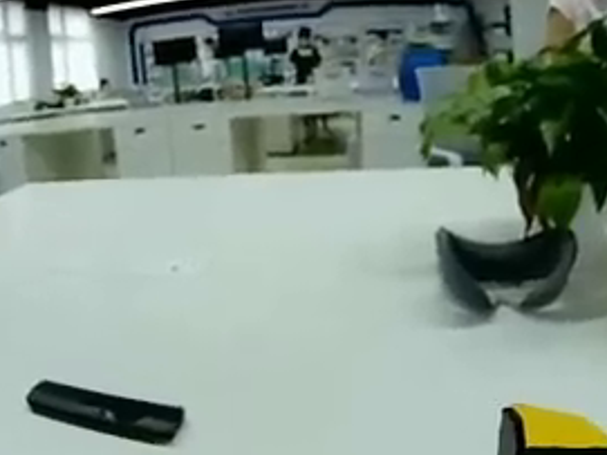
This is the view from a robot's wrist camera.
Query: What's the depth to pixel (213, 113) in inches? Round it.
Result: 102 inches
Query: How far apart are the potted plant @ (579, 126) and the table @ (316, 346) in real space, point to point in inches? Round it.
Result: 14 inches
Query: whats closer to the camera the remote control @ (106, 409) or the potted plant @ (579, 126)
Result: The remote control
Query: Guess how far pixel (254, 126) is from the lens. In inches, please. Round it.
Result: 123 inches
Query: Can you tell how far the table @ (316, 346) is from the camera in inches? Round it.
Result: 19 inches
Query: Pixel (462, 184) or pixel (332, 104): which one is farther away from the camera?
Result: Pixel (332, 104)
